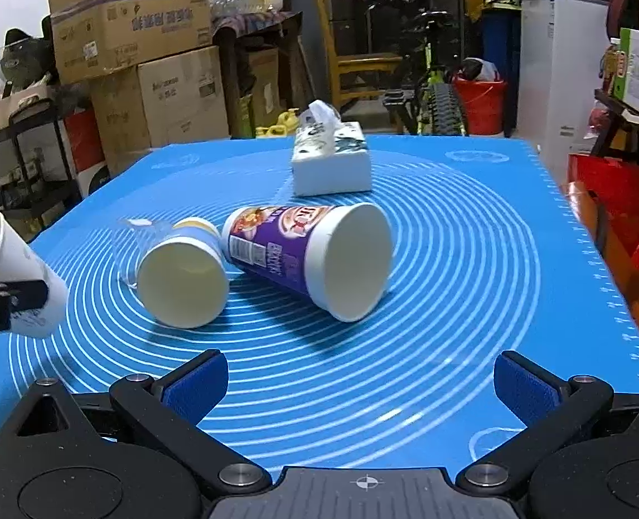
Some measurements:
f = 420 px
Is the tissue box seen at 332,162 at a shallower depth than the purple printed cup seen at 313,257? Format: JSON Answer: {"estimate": false}
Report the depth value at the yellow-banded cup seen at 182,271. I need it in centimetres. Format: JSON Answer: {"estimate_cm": 28.5}
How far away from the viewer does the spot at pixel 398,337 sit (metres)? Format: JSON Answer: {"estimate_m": 0.273}
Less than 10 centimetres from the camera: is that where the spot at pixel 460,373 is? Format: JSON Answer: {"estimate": false}
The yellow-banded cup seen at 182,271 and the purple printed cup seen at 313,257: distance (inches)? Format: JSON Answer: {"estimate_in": 3.8}
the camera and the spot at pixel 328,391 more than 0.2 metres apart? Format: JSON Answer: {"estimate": true}
